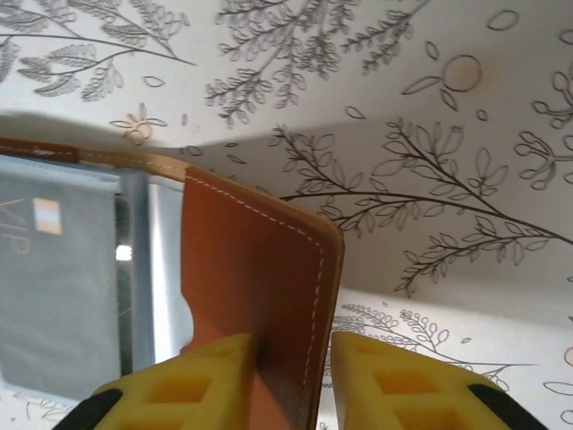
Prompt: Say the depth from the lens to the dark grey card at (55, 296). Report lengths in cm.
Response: About 12.4 centimeters

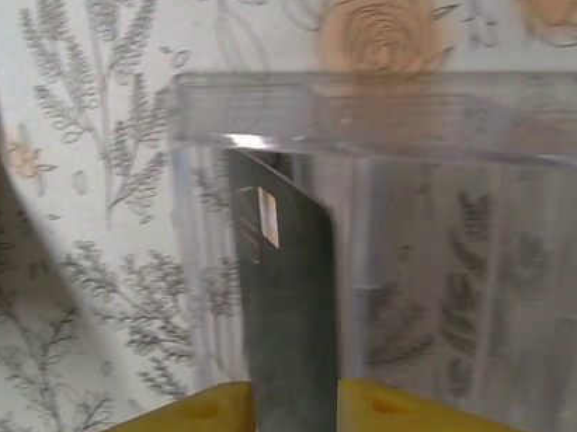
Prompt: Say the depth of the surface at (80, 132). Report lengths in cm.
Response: About 14.1 centimeters

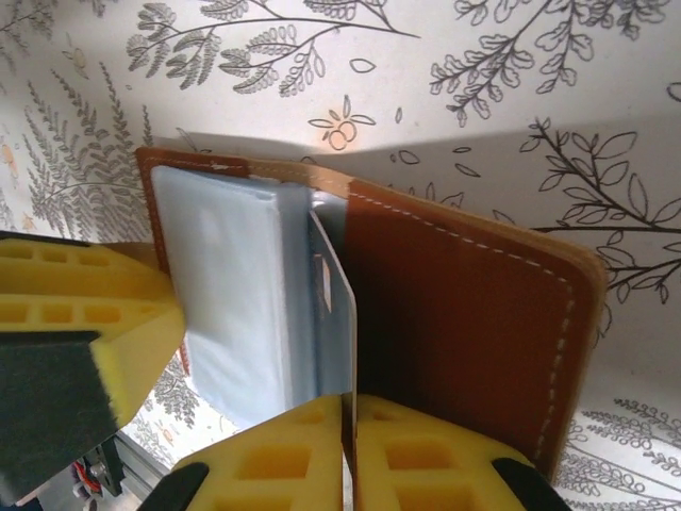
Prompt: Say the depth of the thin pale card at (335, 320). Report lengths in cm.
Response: About 10.1 centimeters

